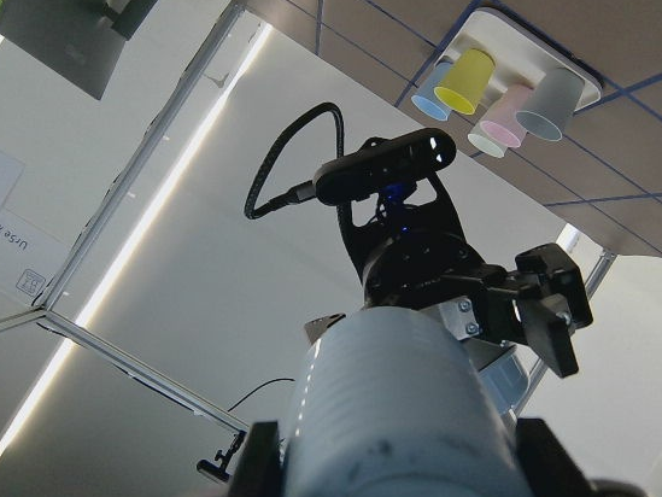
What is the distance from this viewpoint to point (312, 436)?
5.22 inches

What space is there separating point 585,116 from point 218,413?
1.099 m

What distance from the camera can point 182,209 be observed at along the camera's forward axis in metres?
2.506

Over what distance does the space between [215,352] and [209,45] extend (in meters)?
1.534

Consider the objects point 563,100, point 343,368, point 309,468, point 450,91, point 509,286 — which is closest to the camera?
point 309,468

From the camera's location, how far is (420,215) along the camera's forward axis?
1.204 feet

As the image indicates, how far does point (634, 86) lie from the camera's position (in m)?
0.721

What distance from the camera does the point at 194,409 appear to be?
144.1 centimetres

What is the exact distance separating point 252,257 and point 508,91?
1.758m

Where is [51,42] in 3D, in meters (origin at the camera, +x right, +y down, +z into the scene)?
(-0.511, -0.377, 1.044)

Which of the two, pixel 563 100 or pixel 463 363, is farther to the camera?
pixel 563 100

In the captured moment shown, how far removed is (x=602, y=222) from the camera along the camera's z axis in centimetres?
130.3

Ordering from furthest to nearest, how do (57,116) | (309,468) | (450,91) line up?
(57,116)
(450,91)
(309,468)

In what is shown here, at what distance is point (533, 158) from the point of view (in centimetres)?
118.7

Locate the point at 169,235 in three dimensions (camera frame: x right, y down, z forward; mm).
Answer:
(-713, -56, 2517)

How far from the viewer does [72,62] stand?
1.137 meters

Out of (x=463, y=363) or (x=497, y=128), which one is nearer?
(x=463, y=363)

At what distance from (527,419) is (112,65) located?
135.7 cm

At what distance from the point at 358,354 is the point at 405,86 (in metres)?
1.170

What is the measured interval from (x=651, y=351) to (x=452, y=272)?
2795 millimetres

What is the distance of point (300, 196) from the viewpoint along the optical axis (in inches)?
14.37

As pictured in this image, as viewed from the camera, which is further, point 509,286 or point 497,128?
point 497,128

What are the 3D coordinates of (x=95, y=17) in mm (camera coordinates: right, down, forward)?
(-470, -463, 1139)
